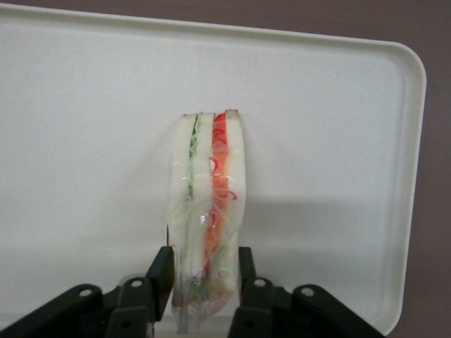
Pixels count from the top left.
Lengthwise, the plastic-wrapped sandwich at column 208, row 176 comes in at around 13.4 centimeters.
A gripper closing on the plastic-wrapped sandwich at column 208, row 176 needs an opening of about 4.2 centimeters.
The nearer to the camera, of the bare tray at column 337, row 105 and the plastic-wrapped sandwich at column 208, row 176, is the plastic-wrapped sandwich.
